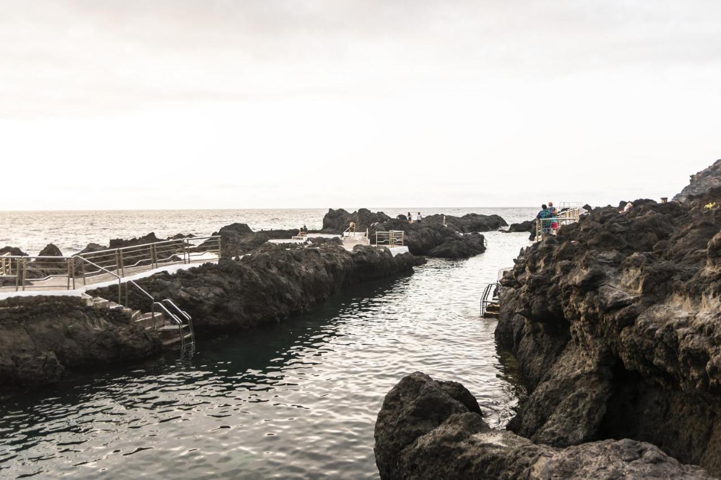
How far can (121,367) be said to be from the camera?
18.7m

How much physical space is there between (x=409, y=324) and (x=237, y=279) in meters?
9.28

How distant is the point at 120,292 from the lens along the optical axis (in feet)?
70.8

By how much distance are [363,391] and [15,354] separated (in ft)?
37.7

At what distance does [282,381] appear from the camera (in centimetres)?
1758

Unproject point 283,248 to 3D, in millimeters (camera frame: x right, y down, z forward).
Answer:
(-4964, 546, 32344)

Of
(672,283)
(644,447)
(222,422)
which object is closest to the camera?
(644,447)

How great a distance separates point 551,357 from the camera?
15.5 meters

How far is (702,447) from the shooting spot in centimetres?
838

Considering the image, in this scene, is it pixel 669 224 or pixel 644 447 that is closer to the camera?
pixel 644 447

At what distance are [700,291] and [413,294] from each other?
27.7 meters

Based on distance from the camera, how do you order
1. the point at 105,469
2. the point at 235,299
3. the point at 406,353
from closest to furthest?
the point at 105,469 → the point at 406,353 → the point at 235,299

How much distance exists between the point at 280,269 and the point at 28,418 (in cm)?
1610

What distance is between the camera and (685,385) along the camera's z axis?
853cm

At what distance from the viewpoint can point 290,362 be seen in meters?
19.9

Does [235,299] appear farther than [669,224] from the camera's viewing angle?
Yes

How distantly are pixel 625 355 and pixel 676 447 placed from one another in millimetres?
1859

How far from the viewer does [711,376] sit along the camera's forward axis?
7.43m

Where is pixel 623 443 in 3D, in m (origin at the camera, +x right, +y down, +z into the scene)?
(3.78, 2.92, 7.20)

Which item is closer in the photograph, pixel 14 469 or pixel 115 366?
pixel 14 469

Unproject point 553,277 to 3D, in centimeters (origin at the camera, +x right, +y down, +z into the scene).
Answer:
(542, 106, 1406)

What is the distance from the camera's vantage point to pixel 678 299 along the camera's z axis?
9.34 m

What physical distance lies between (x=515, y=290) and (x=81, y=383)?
1828 cm
